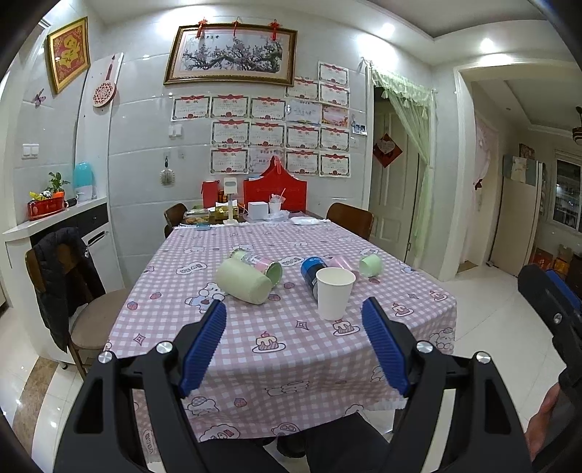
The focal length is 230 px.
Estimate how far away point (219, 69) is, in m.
1.192
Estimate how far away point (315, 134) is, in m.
1.579
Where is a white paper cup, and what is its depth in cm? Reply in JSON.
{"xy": [334, 281], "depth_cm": 39.4}
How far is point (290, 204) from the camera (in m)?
1.465
